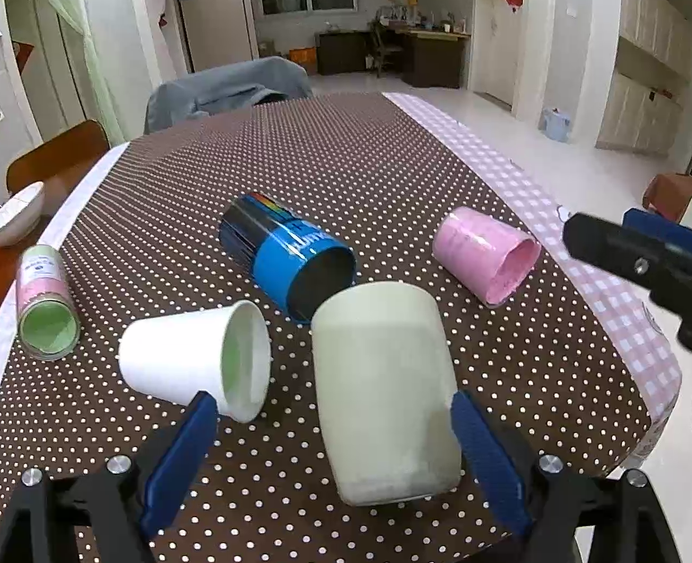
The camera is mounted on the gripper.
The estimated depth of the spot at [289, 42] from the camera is 389.8 centimeters.
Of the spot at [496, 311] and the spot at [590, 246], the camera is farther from the spot at [496, 311].
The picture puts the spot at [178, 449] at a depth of 7.5 centimeters.
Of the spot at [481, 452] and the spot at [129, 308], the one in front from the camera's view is the spot at [481, 452].
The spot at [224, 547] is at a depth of 13.9 centimeters.
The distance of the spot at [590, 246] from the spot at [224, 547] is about 23.2 centimeters.
